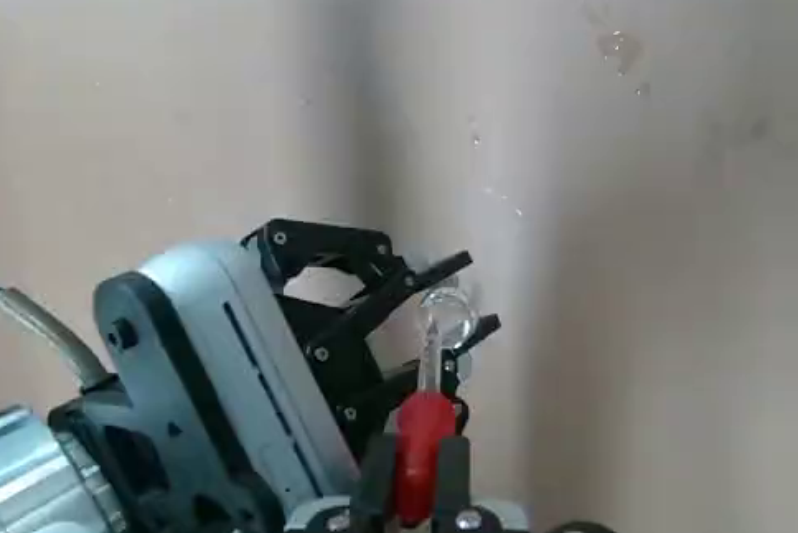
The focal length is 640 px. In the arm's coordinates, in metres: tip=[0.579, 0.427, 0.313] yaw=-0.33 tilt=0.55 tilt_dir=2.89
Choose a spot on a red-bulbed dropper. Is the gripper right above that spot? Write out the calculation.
Red-bulbed dropper: pixel (424, 421)
Spot straight below the gripper: (692, 262)
Gap right in the image ≈ 0.000 m
Gap up in the image ≈ 0.010 m (as if seen from straight overhead; perspective puts the point's pixel below the landing spot)
Image right, in the arm's axes = (cos(yaw), sin(yaw)) = (cos(-0.33), sin(-0.33)) = (0.946, -0.324)
Image up, in the arm's axes = (-sin(yaw), cos(yaw)) = (0.324, 0.946)
Move = gap right · image right + gap up · image up = 0.000 · (0.946, -0.324) + 0.010 · (0.324, 0.946) = (0.003, 0.009) m
Goal = tip + move = (0.579, 0.427) + (0.003, 0.009) = (0.582, 0.436) m
Length of the move = √(0.003² + 0.009²) = 0.009 m
Lined up (within 0.02 m)? 0.009 < 0.02, so yes
